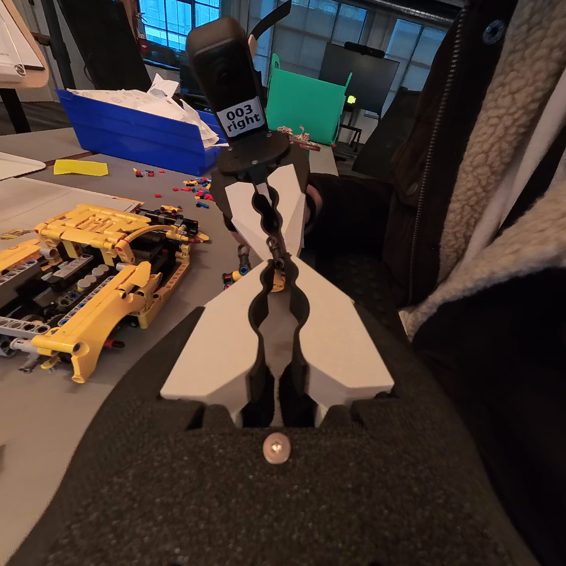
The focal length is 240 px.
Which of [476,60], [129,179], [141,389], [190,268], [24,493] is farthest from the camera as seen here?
[129,179]

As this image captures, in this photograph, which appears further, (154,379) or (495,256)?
(495,256)

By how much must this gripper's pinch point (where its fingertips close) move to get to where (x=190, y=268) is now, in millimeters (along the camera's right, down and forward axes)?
(-114, -3, 140)

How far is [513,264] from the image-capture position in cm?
13.8

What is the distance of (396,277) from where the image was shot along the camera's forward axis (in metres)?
0.323

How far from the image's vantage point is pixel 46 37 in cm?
162.0

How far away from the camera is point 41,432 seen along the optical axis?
0.146 m

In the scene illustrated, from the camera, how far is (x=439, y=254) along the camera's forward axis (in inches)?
9.05

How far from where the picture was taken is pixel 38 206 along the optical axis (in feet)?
1.061

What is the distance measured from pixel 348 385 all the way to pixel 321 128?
1484 millimetres

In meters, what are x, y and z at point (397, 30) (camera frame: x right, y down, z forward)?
(2.377, -5.247, 4.929)

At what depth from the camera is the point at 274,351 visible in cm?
22.4

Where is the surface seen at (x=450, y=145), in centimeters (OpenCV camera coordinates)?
(13.0, -10.7, 18.4)

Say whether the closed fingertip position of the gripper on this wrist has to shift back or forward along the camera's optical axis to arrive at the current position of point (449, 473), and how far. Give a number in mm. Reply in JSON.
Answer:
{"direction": "back", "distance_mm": 103}

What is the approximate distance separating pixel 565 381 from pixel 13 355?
1.202 ft

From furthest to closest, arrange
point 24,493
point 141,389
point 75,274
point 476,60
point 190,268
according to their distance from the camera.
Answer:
1. point 190,268
2. point 75,274
3. point 476,60
4. point 24,493
5. point 141,389

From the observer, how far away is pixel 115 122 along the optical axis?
0.480 m

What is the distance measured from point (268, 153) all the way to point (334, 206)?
0.487 feet

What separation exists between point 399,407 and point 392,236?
11.75 inches

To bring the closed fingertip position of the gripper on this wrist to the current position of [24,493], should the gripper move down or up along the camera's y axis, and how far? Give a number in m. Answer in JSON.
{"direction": "down", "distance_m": 0.126}

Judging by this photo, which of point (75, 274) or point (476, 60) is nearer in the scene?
point (476, 60)

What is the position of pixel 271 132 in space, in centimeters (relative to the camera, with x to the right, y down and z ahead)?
(-1.2, -14.9, 23.4)

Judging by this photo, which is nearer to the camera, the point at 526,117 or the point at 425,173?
the point at 526,117

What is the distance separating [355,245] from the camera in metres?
0.378

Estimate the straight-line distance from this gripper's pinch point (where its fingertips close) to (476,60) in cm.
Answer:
18.2

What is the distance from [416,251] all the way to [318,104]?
1296 millimetres

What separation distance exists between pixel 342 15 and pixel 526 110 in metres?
7.318
